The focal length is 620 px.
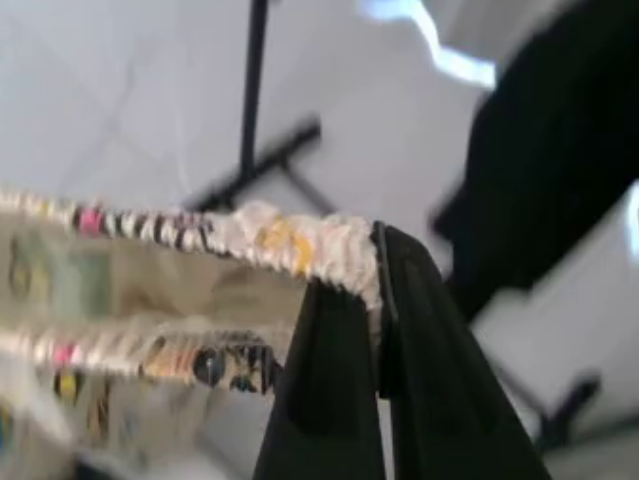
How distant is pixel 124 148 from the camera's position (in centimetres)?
115.9

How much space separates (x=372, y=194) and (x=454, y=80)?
373mm

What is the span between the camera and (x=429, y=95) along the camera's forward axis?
4.430 feet

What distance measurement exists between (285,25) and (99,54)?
40.1cm

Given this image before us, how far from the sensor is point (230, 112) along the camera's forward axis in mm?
1239

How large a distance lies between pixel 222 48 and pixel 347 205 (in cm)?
44.2

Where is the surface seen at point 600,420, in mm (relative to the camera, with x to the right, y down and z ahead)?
(500, 321, 1071)

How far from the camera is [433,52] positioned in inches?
55.61

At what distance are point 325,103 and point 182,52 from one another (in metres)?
0.32

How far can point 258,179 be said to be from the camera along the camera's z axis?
3.823 feet

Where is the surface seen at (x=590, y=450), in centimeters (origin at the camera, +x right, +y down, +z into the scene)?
(37.8, 29.3, 83.6)

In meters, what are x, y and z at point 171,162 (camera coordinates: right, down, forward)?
(-0.280, -0.147, 1.164)

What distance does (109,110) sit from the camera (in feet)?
3.90

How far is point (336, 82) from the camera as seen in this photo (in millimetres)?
1325

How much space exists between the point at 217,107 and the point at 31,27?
41.4 cm

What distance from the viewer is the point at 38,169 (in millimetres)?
1105

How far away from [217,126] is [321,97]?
0.767 ft

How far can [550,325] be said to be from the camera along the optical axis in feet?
3.75
